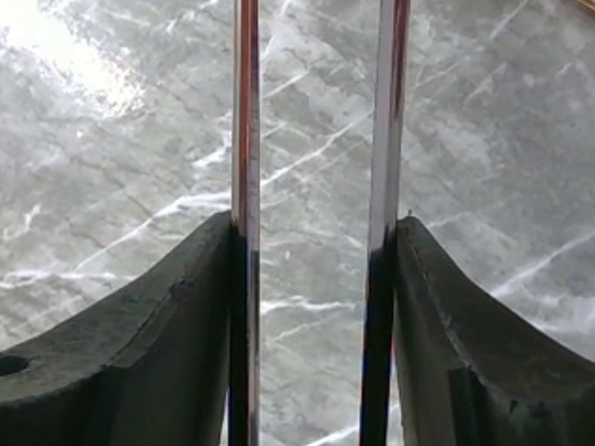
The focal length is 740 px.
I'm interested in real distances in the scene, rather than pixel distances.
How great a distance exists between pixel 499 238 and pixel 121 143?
13.3 cm

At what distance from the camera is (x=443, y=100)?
0.773 ft

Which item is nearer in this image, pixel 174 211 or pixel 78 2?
pixel 78 2

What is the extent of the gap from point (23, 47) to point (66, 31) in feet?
0.054

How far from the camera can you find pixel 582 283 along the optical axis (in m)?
0.254

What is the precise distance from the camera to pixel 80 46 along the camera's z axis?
24.3 cm

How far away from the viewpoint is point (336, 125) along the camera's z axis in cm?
24.3

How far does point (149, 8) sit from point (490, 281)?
0.482 ft

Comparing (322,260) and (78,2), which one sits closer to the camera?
(78,2)

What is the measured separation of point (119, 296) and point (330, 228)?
6.21 inches

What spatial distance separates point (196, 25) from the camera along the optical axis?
0.236 m

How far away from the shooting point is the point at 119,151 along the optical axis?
25.6cm

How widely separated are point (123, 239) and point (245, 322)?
136 millimetres

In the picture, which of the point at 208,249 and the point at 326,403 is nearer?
the point at 208,249

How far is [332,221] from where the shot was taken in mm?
256

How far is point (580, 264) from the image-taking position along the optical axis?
0.251 metres

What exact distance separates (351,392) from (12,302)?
129 millimetres

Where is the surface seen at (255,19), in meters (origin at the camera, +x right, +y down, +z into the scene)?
(-0.014, -0.065, 0.232)

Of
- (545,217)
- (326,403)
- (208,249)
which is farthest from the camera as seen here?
(326,403)

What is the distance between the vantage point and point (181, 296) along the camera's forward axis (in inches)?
4.05

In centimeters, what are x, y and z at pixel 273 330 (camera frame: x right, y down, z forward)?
(-0.8, 3.8, 27.4)

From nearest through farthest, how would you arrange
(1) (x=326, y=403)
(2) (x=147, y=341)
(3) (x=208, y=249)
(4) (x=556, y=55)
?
1. (2) (x=147, y=341)
2. (3) (x=208, y=249)
3. (4) (x=556, y=55)
4. (1) (x=326, y=403)

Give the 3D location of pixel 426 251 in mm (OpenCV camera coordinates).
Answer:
(21, 4, 120)
